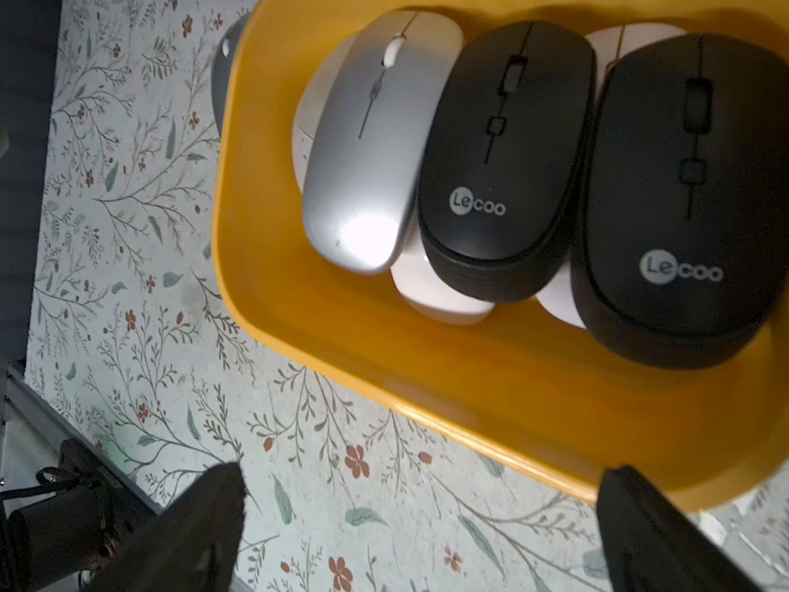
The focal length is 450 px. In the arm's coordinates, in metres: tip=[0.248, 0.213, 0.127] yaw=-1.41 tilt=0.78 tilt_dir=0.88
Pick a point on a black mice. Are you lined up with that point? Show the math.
Black mice: pixel (504, 155)
Going straight down, the gripper lands at: (556, 398)
Error right in the picture ≈ -0.007 m
Error up in the picture ≈ 0.082 m
Picture right, in the arm's axes = (cos(yaw), sin(yaw)) = (cos(-1.41), sin(-1.41)) = (0.160, -0.987)
Picture up, in the arm's axes = (-sin(yaw), cos(yaw)) = (0.987, 0.160)
Move = error right · picture right + error up · picture up = -0.007 · (0.160, -0.987) + 0.082 · (0.987, 0.160) = (0.080, 0.020) m
New position = tip + move = (0.248, 0.213) + (0.080, 0.020) = (0.328, 0.233) m
Distance to move = √(0.080² + 0.020²) = 0.082 m
Lined up (within 0.02 m)? 0.082 ≥ 0.02, so no
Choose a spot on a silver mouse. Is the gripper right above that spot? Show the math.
Silver mouse: pixel (388, 84)
Going straight down, the gripper lands at: (556, 398)
Error right in the picture ≈ -0.054 m
Error up in the picture ≈ 0.115 m
Picture right, in the arm's axes = (cos(yaw), sin(yaw)) = (cos(-1.41), sin(-1.41)) = (0.160, -0.987)
Picture up, in the arm's axes = (-sin(yaw), cos(yaw)) = (0.987, 0.160)
Move = error right · picture right + error up · picture up = -0.054 · (0.160, -0.987) + 0.115 · (0.987, 0.160) = (0.105, 0.072) m
New position = tip + move = (0.248, 0.213) + (0.105, 0.072) = (0.353, 0.285) m
Distance to move = √(0.105² + 0.072²) = 0.127 m
Lined up (within 0.02 m)? 0.127 ≥ 0.02, so no
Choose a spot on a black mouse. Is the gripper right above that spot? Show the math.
Black mouse: pixel (693, 164)
Going straight down, the gripper lands at: (556, 398)
Error right in the picture ≈ 0.049 m
Error up in the picture ≈ 0.073 m
Picture right, in the arm's axes = (cos(yaw), sin(yaw)) = (cos(-1.41), sin(-1.41)) = (0.160, -0.987)
Picture up, in the arm's axes = (-sin(yaw), cos(yaw)) = (0.987, 0.160)
Move = error right · picture right + error up · picture up = 0.049 · (0.160, -0.987) + 0.073 · (0.987, 0.160) = (0.080, -0.037) m
New position = tip + move = (0.248, 0.213) + (0.080, -0.037) = (0.328, 0.176) m
Distance to move = √(0.080² + (-0.037)²) = 0.088 m
Lined up (within 0.02 m)? 0.088 ≥ 0.02, so no
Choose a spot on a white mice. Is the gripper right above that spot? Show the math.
White mice: pixel (618, 40)
Going straight down, the gripper lands at: (556, 398)
Error right in the picture ≈ 0.027 m
Error up in the picture ≈ 0.124 m
Picture right, in the arm's axes = (cos(yaw), sin(yaw)) = (cos(-1.41), sin(-1.41)) = (0.160, -0.987)
Picture up, in the arm's axes = (-sin(yaw), cos(yaw)) = (0.987, 0.160)
Move = error right · picture right + error up · picture up = 0.027 · (0.160, -0.987) + 0.124 · (0.987, 0.160) = (0.127, -0.007) m
New position = tip + move = (0.248, 0.213) + (0.127, -0.007) = (0.375, 0.206) m
Distance to move = √(0.127² + (-0.007)²) = 0.127 m
Lined up (within 0.02 m)? 0.127 ≥ 0.02, so no
